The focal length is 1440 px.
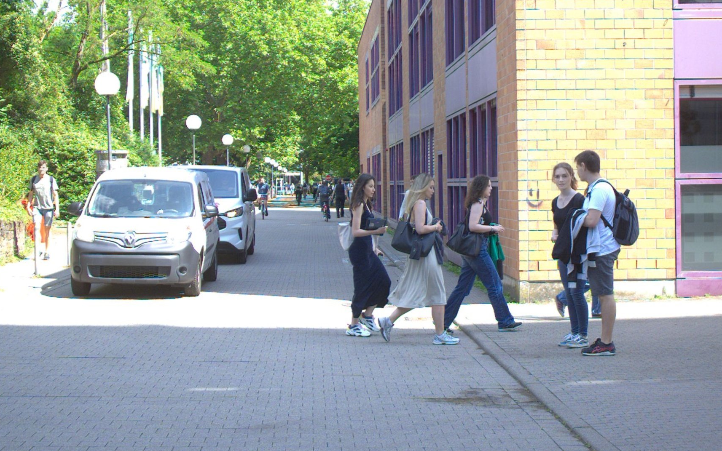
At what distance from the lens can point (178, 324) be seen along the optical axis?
15.7 metres

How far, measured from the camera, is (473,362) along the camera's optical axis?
1284cm

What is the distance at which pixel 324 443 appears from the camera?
8.60 metres

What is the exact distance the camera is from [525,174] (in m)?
18.6

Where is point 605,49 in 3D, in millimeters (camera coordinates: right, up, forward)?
(3065, 2200, 18131)

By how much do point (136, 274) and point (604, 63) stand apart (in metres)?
6.73

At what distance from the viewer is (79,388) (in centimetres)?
1086

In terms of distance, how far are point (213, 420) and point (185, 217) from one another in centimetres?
1076

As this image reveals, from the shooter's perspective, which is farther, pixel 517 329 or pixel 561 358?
pixel 517 329

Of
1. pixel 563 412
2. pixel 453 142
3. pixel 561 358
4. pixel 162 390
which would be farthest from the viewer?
pixel 453 142

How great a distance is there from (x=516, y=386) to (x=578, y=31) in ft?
26.3

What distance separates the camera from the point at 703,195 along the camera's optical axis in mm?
18456

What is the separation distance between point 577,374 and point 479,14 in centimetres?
1530

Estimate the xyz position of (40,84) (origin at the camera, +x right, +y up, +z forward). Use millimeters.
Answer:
(-11500, 5022, 51709)

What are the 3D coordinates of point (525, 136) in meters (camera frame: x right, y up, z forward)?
(2.12, 1.14, 18.56)

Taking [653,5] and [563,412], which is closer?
[563,412]

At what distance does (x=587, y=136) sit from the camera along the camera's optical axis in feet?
59.6

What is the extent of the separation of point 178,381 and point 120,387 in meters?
0.53

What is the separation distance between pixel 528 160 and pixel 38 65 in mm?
33373

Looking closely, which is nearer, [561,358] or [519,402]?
[519,402]

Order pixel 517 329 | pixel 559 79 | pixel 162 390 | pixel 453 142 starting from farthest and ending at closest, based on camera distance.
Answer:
pixel 453 142
pixel 559 79
pixel 517 329
pixel 162 390

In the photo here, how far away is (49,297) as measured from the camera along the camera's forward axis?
61.5 feet

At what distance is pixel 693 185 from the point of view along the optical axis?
18245 mm
